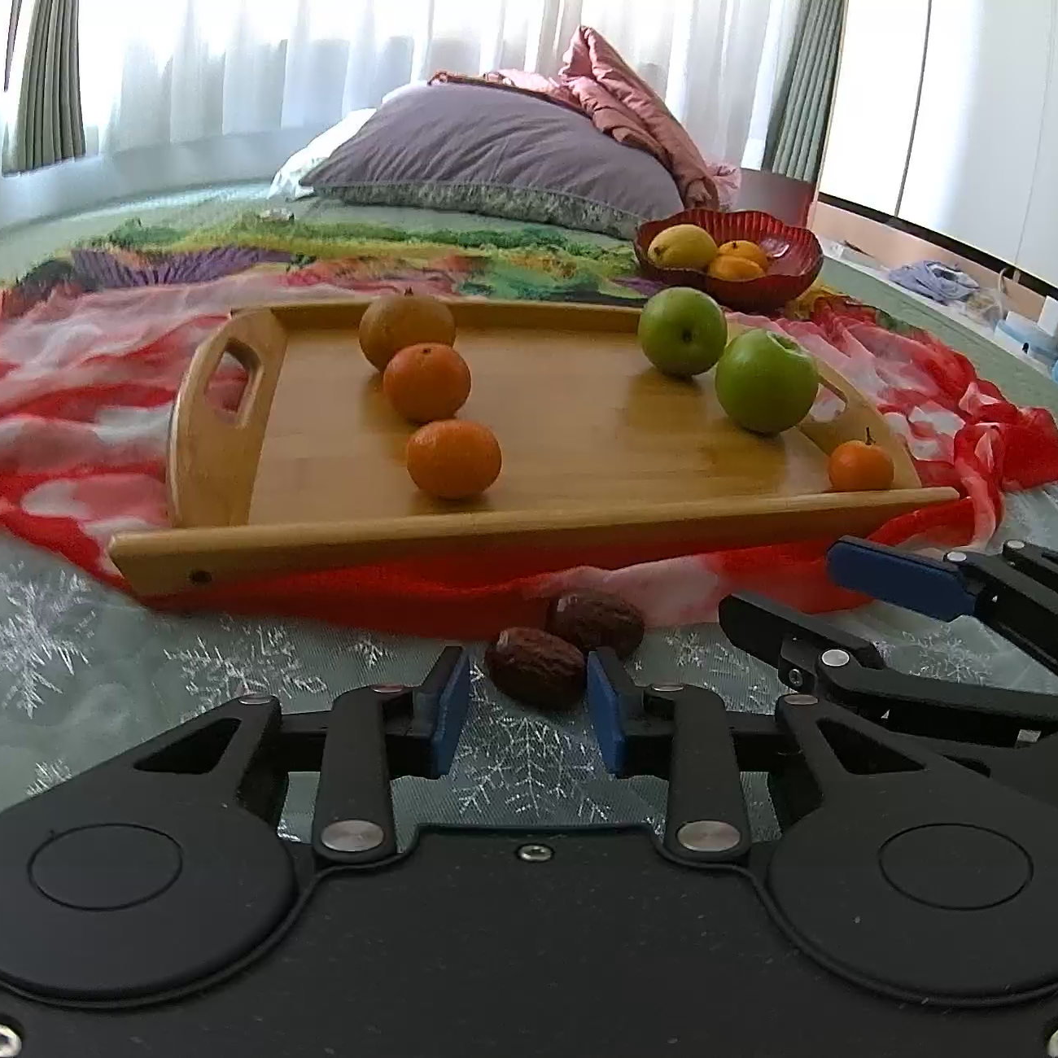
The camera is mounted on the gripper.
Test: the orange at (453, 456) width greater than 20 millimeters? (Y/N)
Y
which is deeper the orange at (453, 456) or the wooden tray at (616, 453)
wooden tray
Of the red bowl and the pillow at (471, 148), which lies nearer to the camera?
red bowl
